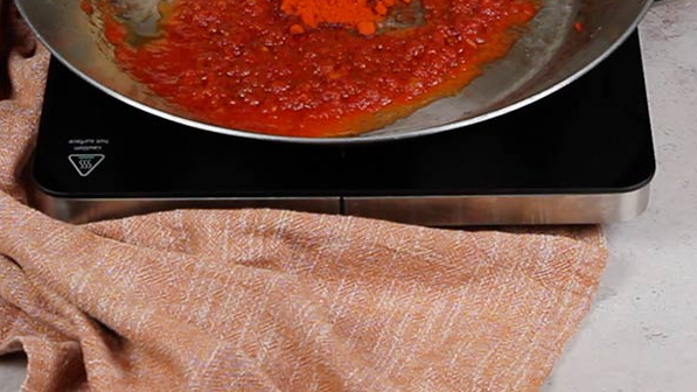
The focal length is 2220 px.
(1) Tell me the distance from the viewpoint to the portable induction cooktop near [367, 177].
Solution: roughly 104.4 centimeters
